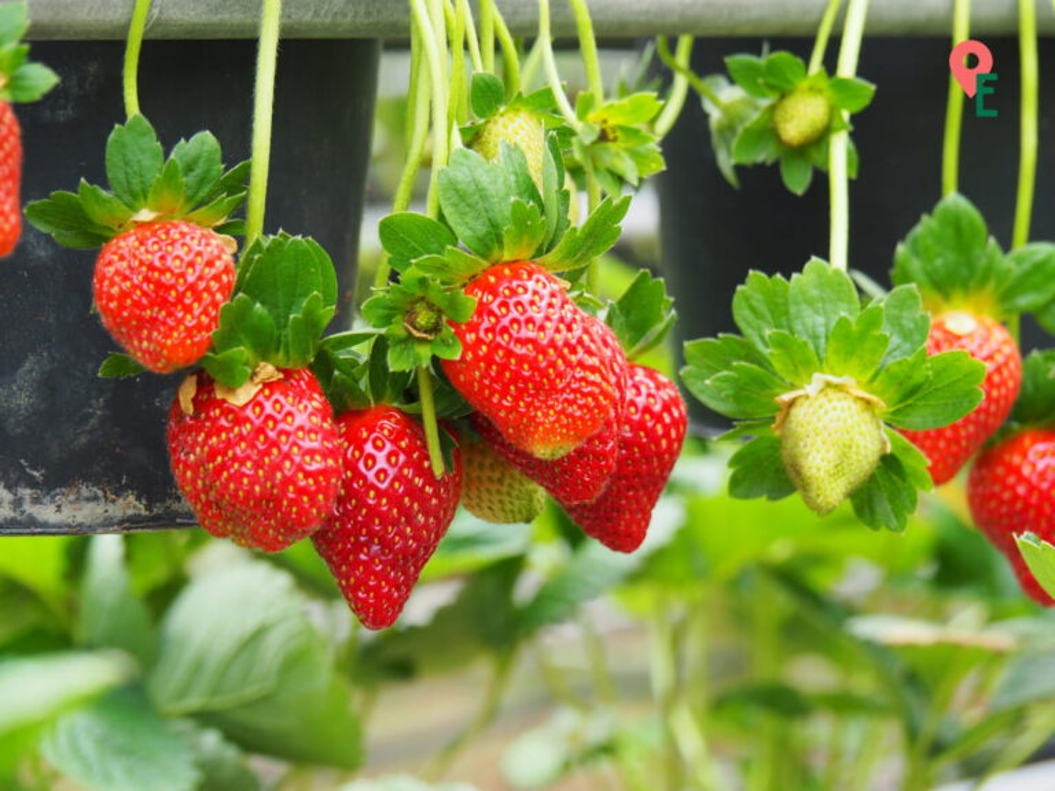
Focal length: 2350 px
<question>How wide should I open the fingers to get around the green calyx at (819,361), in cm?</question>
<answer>5.2</answer>
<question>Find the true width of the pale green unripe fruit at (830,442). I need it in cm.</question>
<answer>2.1</answer>
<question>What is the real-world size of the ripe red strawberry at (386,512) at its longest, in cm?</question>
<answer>4.1</answer>
